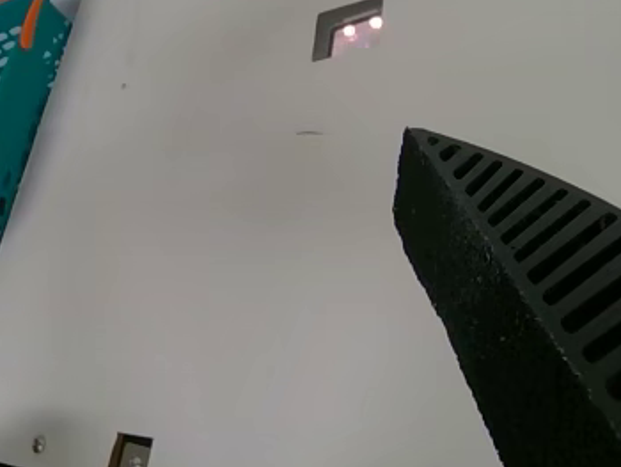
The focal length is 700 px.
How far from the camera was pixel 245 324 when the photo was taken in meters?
0.518

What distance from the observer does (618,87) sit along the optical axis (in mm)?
444

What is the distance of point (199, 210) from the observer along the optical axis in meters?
0.584

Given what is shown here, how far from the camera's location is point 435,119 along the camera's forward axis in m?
0.501

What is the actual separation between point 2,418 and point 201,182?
0.921ft

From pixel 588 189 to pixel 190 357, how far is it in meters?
0.297

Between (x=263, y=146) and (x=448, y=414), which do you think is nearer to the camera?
(x=448, y=414)

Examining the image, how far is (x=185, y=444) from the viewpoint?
50.7 centimetres

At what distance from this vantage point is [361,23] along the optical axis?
56.9 centimetres

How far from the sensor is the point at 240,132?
1.947 ft

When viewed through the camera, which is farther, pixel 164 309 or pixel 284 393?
pixel 164 309

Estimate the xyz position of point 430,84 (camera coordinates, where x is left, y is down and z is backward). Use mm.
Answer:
(-86, -109, -514)

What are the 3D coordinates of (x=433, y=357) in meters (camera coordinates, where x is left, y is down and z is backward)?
(-0.072, 0.073, -0.442)

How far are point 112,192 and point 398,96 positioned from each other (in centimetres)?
29.1

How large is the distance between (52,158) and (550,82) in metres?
0.504

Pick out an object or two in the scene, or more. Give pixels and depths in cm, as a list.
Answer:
- basket (4,162): 71.7 cm

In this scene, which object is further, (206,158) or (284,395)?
(206,158)

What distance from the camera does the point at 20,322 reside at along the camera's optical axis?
65.2cm
